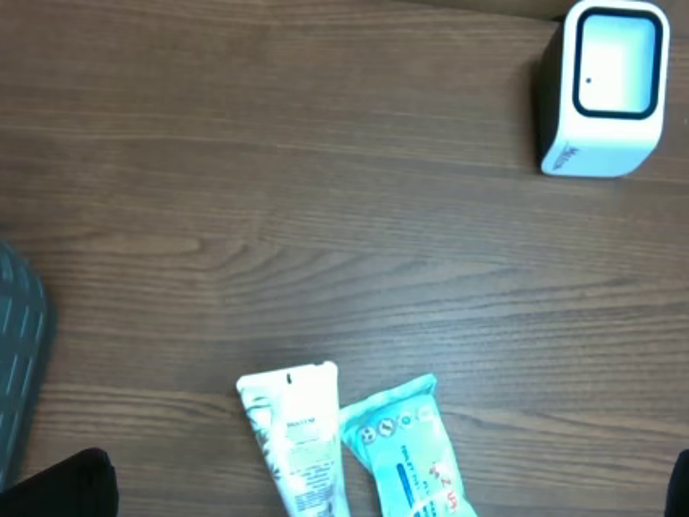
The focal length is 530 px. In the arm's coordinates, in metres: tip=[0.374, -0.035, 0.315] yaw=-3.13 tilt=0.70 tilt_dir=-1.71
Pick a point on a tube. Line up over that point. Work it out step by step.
Tube: at (289, 396)
Where the gripper would land: (330, 435)
Offset right in the image ≈ -0.031 m
Offset up in the image ≈ 0.028 m
Image right, in the arm's axes = (cos(yaw), sin(yaw)) = (cos(-3.13), sin(-3.13)) = (-1.000, -0.012)
Image up, in the arm's axes = (-sin(yaw), cos(yaw)) = (0.012, -1.000)
Move = offset right * image right + offset up * image up = -0.031 * (-1.000, -0.012) + 0.028 * (0.012, -1.000) = (0.031, -0.028) m
New position = tip + move = (0.374, -0.035) + (0.031, -0.028) = (0.405, -0.063) m
Distance to move = sqrt(0.031^2 + (-0.028)^2) = 0.042 m
Lined up before moving (within 0.02 m)? 0.042 >= 0.02, so no
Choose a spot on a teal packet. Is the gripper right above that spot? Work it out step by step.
Teal packet: at (393, 431)
Where the gripper would land: (330, 435)
Offset right in the image ≈ 0.046 m
Offset up in the image ≈ 0.003 m
Image right, in the arm's axes = (cos(yaw), sin(yaw)) = (cos(-3.13), sin(-3.13)) = (-1.000, -0.012)
Image up, in the arm's axes = (-sin(yaw), cos(yaw)) = (0.012, -1.000)
Move = offset right * image right + offset up * image up = 0.046 * (-1.000, -0.012) + 0.003 * (0.012, -1.000) = (-0.046, -0.004) m
New position = tip + move = (0.374, -0.035) + (-0.046, -0.004) = (0.328, -0.039) m
Distance to move = sqrt((-0.046)^2 + (-0.004)^2) = 0.046 m
Lined up (within 0.02 m)? 0.046 >= 0.02, so no
